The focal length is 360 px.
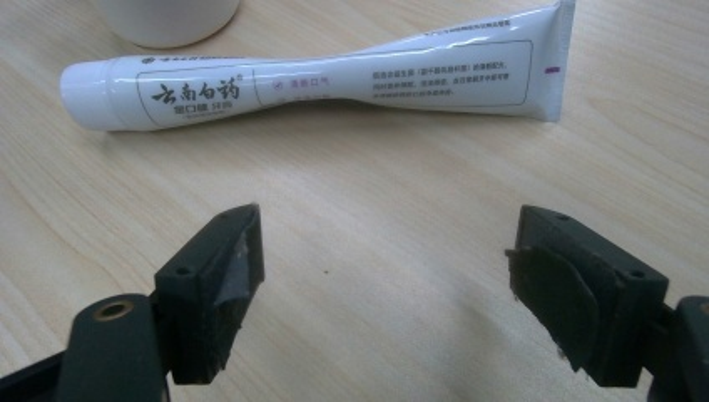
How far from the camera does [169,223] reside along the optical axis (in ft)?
0.450

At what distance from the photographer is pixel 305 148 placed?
153 millimetres

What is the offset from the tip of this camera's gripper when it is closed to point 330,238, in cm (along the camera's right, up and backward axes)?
(-1.7, -0.7, -2.1)

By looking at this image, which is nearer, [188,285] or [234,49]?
[188,285]

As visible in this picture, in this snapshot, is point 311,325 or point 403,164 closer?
point 311,325

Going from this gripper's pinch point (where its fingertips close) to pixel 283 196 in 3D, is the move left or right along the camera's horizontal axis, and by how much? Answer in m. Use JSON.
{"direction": "left", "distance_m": 0.036}

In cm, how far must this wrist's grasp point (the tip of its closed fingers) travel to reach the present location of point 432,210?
3.3

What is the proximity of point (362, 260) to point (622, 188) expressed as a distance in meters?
0.106

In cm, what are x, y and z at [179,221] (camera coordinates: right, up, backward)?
(-6.6, -0.8, -13.8)

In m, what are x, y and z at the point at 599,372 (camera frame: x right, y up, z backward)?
(0.045, -0.032, -0.066)

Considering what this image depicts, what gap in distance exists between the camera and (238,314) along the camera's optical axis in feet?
0.260

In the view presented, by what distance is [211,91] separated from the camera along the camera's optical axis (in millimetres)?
134

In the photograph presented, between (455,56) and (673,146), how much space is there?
0.334ft

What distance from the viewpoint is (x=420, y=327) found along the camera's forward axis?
0.118 meters

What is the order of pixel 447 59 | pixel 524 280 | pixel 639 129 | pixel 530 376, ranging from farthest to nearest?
1. pixel 639 129
2. pixel 447 59
3. pixel 530 376
4. pixel 524 280

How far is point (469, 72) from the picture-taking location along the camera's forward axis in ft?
0.446

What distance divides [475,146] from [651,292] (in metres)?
0.098

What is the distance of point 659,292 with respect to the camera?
6.1cm

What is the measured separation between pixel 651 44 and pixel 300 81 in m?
0.178

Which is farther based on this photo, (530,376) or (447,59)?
(447,59)

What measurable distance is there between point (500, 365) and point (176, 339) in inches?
3.72

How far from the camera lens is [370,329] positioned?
0.118 m

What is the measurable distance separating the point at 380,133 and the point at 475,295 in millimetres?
75

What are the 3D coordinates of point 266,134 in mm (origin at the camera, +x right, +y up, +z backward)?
(-37, 28, -156)

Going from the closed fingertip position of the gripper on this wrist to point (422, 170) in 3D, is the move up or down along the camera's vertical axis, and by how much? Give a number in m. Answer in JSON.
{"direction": "up", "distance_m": 0.019}

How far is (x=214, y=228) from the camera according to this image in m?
0.080

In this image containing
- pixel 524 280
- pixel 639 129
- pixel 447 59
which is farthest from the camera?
pixel 639 129
